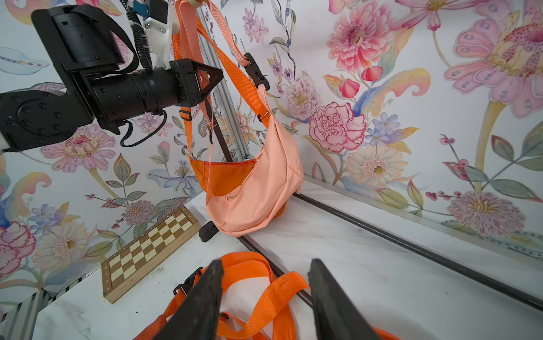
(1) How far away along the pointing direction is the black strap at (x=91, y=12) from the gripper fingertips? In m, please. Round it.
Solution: 0.19 metres forward.
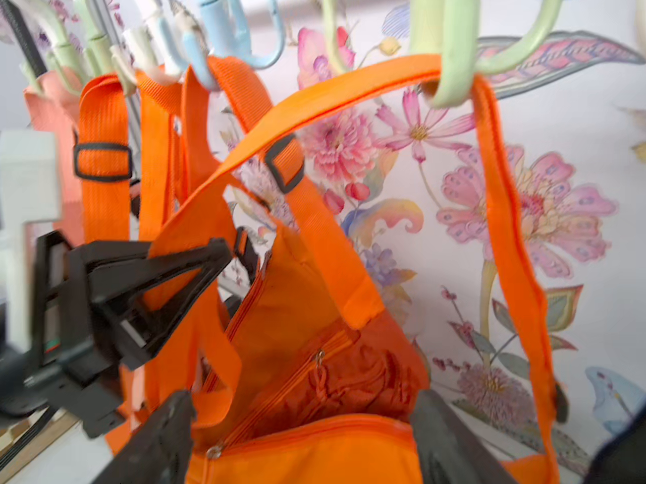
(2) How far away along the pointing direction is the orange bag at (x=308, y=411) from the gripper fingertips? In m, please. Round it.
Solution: 0.19 metres forward.
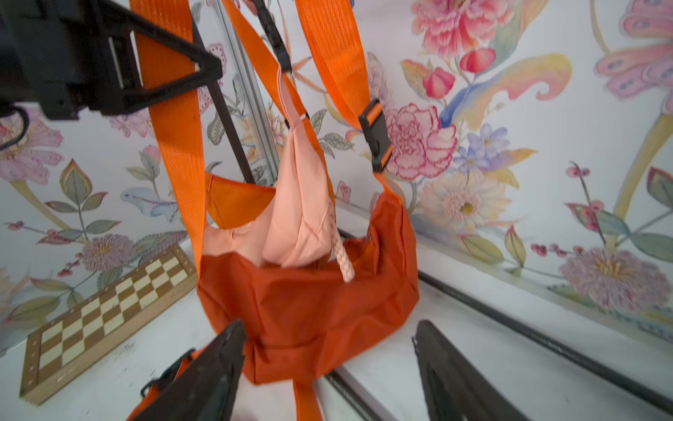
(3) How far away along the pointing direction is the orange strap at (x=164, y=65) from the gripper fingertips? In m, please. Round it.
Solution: 0.14 metres forward.
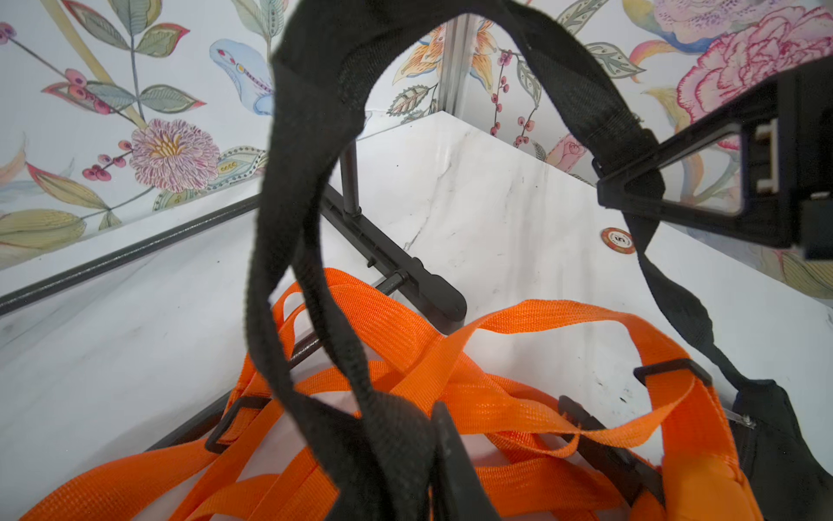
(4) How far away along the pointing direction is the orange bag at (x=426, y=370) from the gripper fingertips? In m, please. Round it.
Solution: 0.07 metres forward.
